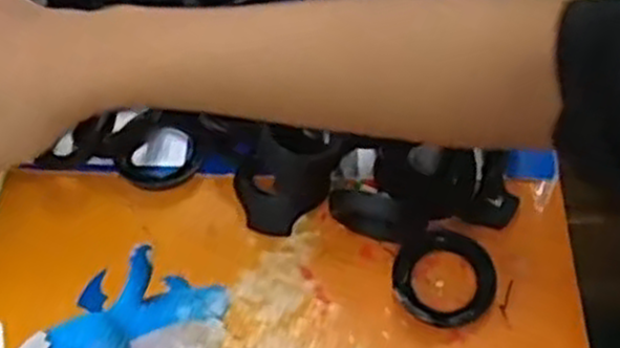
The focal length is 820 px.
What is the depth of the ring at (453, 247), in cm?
50.1
